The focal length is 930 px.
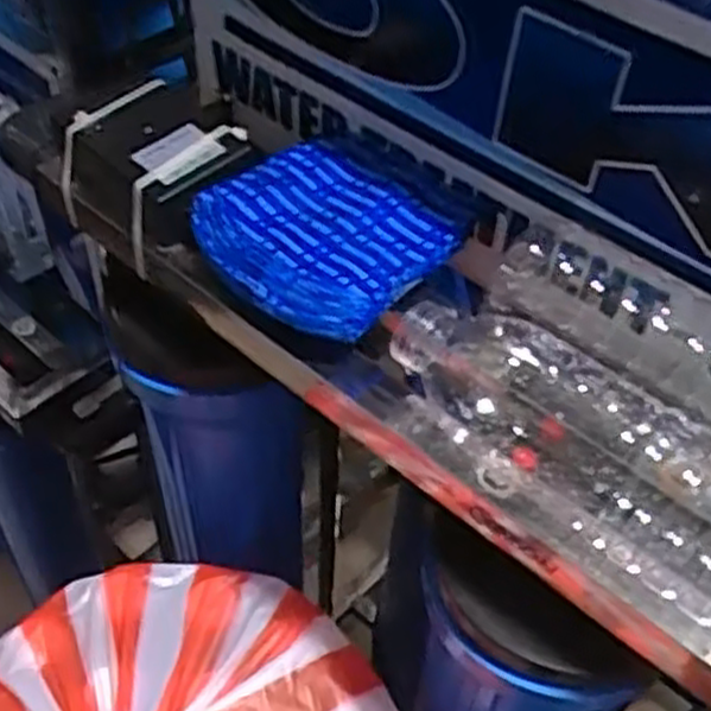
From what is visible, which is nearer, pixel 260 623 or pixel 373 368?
pixel 373 368

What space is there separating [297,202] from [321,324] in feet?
0.254

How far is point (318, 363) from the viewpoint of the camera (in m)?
0.435

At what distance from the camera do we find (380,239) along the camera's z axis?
0.435m

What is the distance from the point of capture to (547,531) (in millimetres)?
380

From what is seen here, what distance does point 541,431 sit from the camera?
0.401m

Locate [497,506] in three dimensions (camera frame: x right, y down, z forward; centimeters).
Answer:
(5.9, 6.3, 38.7)

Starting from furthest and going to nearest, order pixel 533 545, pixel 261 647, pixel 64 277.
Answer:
pixel 64 277 → pixel 261 647 → pixel 533 545

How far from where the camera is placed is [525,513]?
38.5cm

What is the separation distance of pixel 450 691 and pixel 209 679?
0.142 meters

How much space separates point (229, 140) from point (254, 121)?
0.267 ft

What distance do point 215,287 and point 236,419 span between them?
0.106m

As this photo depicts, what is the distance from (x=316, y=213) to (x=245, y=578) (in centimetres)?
25.8

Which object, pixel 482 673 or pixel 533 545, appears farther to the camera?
pixel 482 673

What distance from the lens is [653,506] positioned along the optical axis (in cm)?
37.5

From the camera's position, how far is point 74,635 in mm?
564

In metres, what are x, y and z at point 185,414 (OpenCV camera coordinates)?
(-0.098, 0.034, 0.532)

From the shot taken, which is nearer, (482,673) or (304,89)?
(482,673)

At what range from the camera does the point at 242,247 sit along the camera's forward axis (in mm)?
424

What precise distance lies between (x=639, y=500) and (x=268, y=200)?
0.712 feet

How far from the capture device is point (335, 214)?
1.468 ft

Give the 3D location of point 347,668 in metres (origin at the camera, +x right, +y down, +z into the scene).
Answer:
(-0.005, 0.187, 0.550)

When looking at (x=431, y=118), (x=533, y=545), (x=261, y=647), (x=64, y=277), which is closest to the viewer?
(x=533, y=545)
